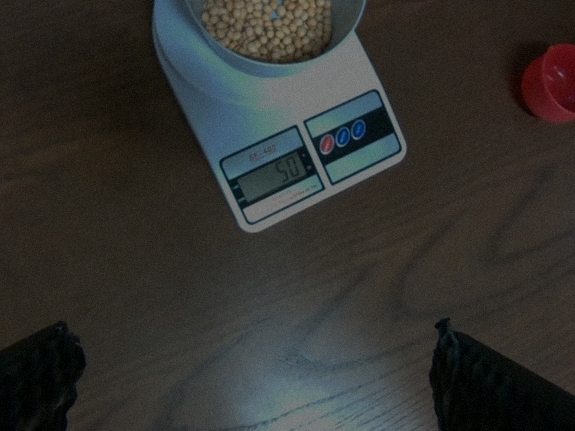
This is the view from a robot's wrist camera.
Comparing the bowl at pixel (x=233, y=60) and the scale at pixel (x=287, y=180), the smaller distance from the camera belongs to the bowl.
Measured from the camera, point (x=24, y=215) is 11.1 in away.
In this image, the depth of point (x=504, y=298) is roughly 13.8 in.
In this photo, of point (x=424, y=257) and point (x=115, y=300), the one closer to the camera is point (x=115, y=300).
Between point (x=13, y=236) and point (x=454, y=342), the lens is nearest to point (x=454, y=342).
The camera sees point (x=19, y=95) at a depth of 11.4 in.
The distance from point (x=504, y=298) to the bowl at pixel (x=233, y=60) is 11.8 in.
